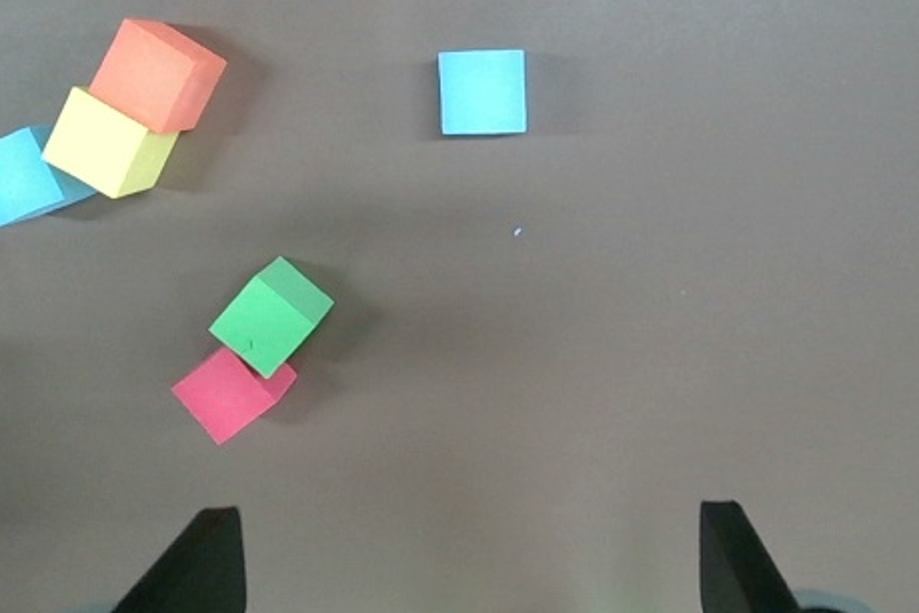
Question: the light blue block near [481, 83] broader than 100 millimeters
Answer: no

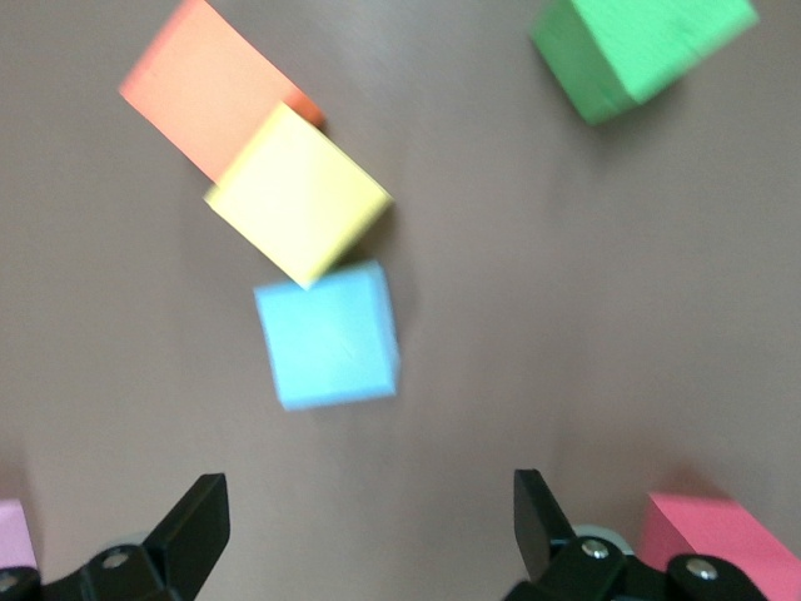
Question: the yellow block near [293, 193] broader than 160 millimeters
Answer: no

